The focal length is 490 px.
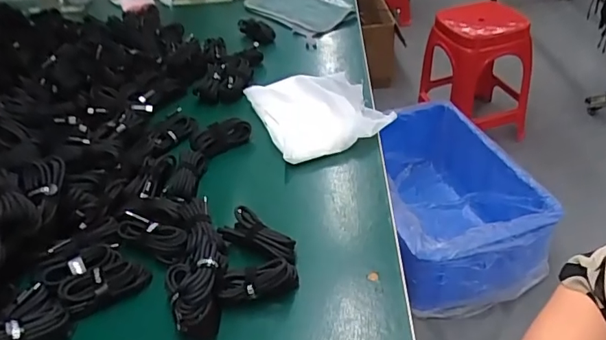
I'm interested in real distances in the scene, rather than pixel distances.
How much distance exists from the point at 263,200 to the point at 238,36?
510mm

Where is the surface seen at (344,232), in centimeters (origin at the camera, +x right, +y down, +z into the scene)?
(4.4, 6.6, 51.5)

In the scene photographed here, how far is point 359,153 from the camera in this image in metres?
0.60

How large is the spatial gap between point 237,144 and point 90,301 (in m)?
0.27

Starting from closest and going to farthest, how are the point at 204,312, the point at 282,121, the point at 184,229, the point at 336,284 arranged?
1. the point at 204,312
2. the point at 336,284
3. the point at 184,229
4. the point at 282,121

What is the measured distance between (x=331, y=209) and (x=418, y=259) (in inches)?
25.02

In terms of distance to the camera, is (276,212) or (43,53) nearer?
(276,212)

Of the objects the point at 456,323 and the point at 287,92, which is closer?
the point at 287,92

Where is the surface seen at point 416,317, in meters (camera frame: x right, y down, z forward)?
(0.296, 0.384, 1.238)

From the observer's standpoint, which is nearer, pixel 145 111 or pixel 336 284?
pixel 336 284

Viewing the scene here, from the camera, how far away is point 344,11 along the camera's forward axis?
0.98 meters

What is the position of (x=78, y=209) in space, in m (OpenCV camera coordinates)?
(-0.228, 0.040, 0.507)

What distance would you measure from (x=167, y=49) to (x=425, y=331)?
36.43 inches

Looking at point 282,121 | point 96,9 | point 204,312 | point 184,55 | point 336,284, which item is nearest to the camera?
point 204,312

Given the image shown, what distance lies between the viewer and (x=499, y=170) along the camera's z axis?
1515 millimetres

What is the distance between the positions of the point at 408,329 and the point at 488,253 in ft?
2.57

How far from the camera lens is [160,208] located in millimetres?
523

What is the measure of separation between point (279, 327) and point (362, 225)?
141mm

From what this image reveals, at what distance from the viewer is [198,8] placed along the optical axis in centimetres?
114.6

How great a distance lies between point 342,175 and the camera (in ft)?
1.90

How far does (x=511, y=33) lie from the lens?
1666mm

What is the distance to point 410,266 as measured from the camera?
3.709ft

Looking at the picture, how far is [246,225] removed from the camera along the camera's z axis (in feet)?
1.61
